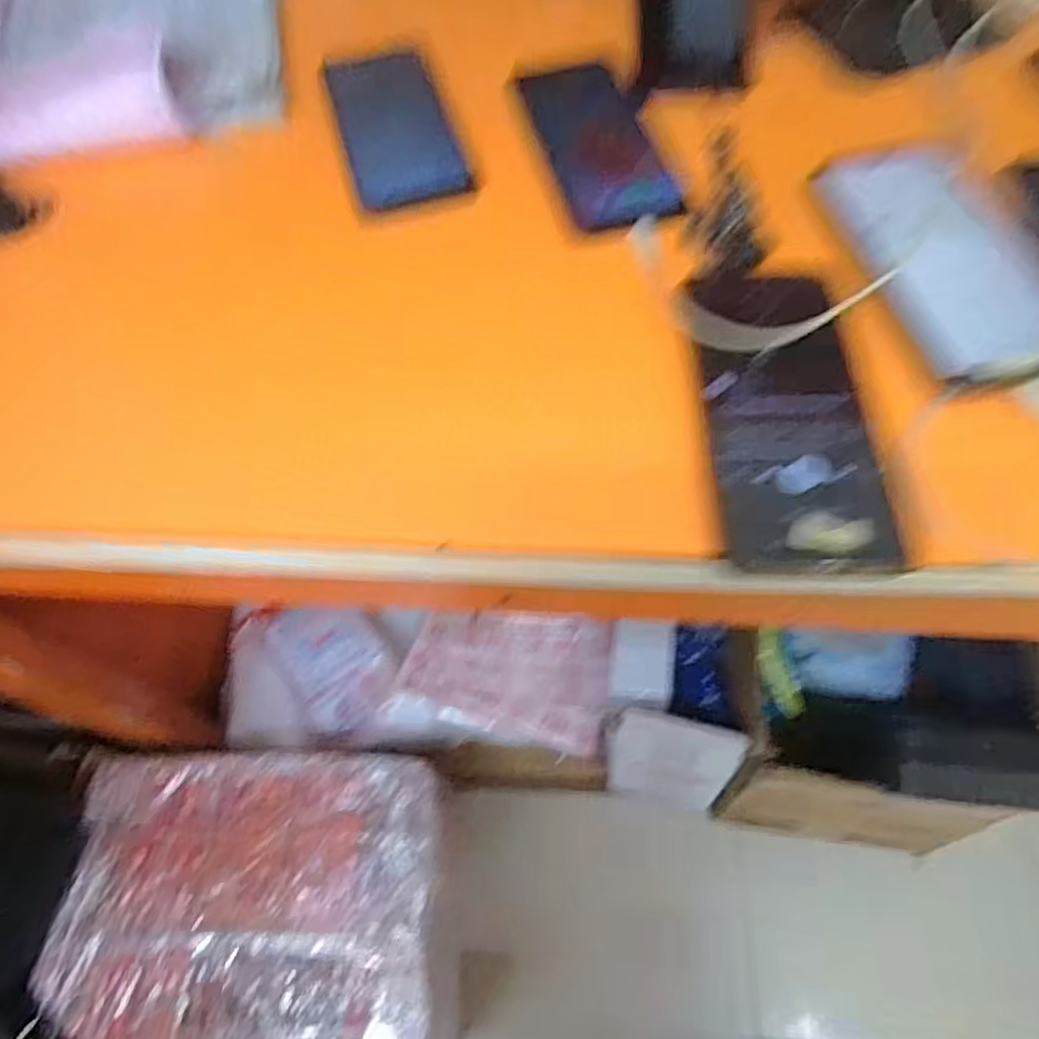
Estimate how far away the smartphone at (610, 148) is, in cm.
41.6
